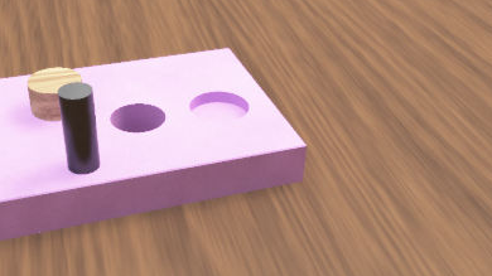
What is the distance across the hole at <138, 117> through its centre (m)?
0.023
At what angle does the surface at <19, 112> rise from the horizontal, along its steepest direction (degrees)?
0
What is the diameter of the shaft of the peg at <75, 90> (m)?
0.012
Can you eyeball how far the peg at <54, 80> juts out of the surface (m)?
0.013
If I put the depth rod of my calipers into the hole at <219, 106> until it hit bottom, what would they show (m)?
0.006
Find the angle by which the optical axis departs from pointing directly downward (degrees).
57
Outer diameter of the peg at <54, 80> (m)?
0.022
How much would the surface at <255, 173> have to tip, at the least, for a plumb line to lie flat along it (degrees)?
0
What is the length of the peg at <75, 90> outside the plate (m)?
0.032
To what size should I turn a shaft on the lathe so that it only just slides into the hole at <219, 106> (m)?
0.025
